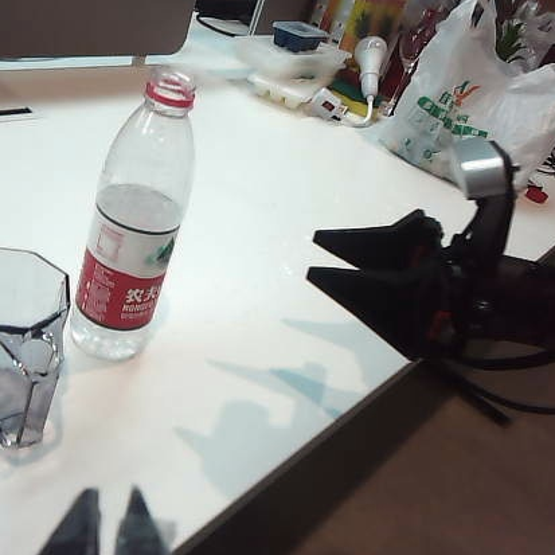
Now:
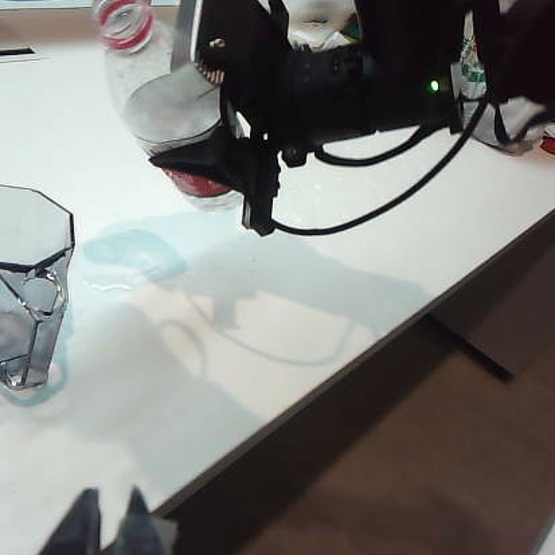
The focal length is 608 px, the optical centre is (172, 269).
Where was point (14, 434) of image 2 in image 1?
[9, 494]
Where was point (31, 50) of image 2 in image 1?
[29, 110]
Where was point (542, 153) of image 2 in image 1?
[527, 202]
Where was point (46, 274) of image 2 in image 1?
[42, 336]
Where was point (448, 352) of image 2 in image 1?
[445, 396]
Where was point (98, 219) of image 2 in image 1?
hidden
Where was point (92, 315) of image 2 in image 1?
[85, 375]
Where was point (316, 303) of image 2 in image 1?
[308, 353]
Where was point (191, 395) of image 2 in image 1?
[186, 450]
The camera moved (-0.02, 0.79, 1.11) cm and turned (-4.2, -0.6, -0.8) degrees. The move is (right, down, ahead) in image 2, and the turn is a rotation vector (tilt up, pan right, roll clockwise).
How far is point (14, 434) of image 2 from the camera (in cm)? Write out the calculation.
Match in image 1: (9, 494)
Lens distortion: small
Corrected for the turn = (9, 494) rotated by (4.2, 0.6, 0.8) degrees = (17, 442)
Parallax in y = 442 − 434 = 8 px, too small to triangulate
Depth ≈ 36.8 cm
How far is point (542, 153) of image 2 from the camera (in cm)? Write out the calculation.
Match in image 1: (527, 202)
Lens distortion: small
Corrected for the turn = (527, 202) rotated by (4.2, 0.6, 0.8) degrees = (541, 161)
Parallax in y = 161 − 153 = 8 px, too small to triangulate
Depth ≈ 101.4 cm
